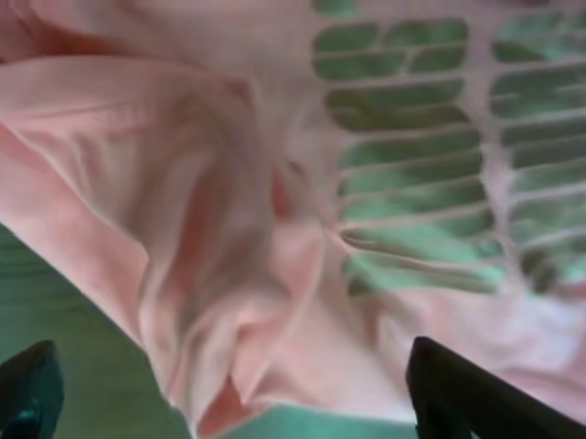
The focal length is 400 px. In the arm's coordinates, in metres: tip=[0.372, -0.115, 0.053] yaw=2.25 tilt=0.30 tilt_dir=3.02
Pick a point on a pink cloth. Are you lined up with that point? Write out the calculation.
Pink cloth: pixel (119, 117)
Where the gripper would land: (206, 281)
Gap right in the image ≈ -0.028 m
Gap up in the image ≈ 0.056 m
Image right, in the arm's axes = (cos(yaw), sin(yaw)) = (cos(2.25), sin(2.25)) = (-0.628, 0.778)
Image up, in the arm's axes = (-sin(yaw), cos(yaw)) = (-0.778, -0.628)
Move = gap right · image right + gap up · image up = -0.028 · (-0.628, 0.778) + 0.056 · (-0.778, -0.628) = (-0.026, -0.057) m
New position = tip + move = (0.372, -0.115) + (-0.026, -0.057) = (0.346, -0.172) m
Distance to move = √((-0.026)² + (-0.057)²) = 0.063 m
Lined up (within 0.02 m)? 0.063 ≥ 0.02, so no
